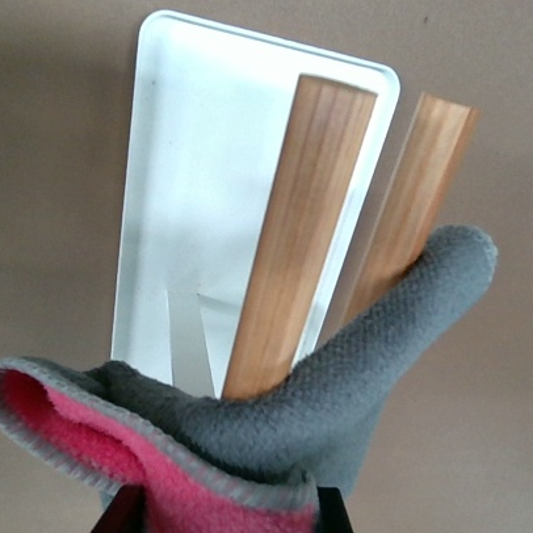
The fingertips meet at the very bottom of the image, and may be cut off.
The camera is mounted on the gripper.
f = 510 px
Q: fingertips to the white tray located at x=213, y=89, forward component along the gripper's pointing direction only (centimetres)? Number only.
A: 4.7
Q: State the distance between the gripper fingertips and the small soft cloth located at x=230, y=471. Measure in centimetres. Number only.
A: 5.4
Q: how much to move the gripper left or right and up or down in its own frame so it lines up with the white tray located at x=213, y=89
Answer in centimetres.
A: left by 0.9; up by 14.8
